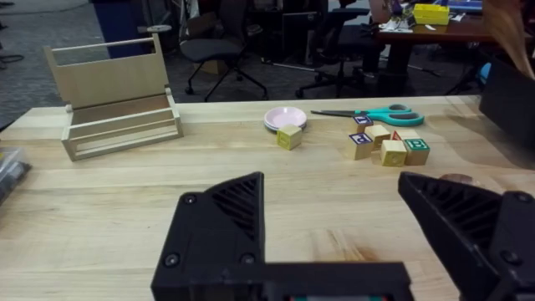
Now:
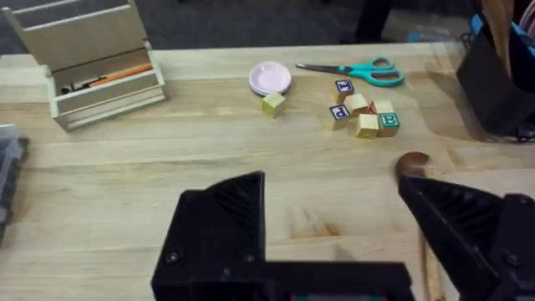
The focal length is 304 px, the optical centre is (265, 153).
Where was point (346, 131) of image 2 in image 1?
[370, 160]
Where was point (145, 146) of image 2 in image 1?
[150, 172]
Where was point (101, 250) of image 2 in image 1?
[73, 271]
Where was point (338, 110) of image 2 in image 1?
[359, 137]
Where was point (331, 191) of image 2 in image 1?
[360, 213]
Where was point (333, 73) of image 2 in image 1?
[349, 116]
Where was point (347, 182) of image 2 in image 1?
[378, 205]
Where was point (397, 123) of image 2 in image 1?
[426, 146]
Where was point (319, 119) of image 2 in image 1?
[339, 150]
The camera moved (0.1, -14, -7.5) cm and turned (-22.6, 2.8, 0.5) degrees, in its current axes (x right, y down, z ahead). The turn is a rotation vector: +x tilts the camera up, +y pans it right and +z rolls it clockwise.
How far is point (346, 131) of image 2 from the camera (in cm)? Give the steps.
Same point in image 1: (370, 160)
Lens distortion: small
Without the rotation = (370, 160) rotated by (22.6, -2.8, -0.5) degrees = (360, 35)
Shift in y = 35 - 131 = -96 px
Pixels from centre = 35 - 153 = -118 px
Depth = (focal length × move down - pixels from centre × move ahead) / shift = (304 × (-14) - (-118) × (-7.5)) / (-96) = (-4256 - 885) / (-96) = -5141 / (-96) = 53.6 cm
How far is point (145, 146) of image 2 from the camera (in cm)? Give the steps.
Same point in image 1: (150, 172)
Lens distortion: small
Without the rotation = (150, 172) rotated by (22.6, -2.8, -0.5) degrees = (125, 48)
Shift in y = 48 - 146 = -98 px
Pixels from centre = 48 - 153 = -105 px
Depth = (focal length × move down - pixels from centre × move ahead) / shift = (304 × (-14) - (-105) × (-7.5)) / (-98) = (-4256 - 787.5) / (-98) = -5043.5 / (-98) = 51.5 cm
